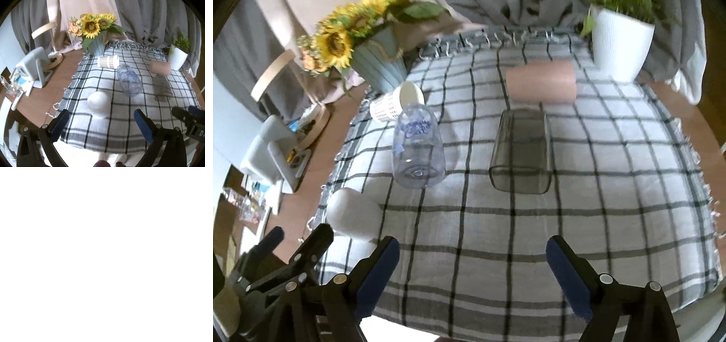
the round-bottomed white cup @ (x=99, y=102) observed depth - 19.0 centimetres
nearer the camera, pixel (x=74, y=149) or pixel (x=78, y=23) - Pixel (x=74, y=149)
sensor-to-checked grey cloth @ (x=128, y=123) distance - 20.5 centimetres
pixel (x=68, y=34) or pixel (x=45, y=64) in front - Pixel (x=45, y=64)
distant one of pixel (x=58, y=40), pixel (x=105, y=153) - Pixel (x=58, y=40)
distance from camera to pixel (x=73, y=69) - 40.1 centimetres
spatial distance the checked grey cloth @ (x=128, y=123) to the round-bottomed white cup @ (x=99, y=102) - 11.1 centimetres
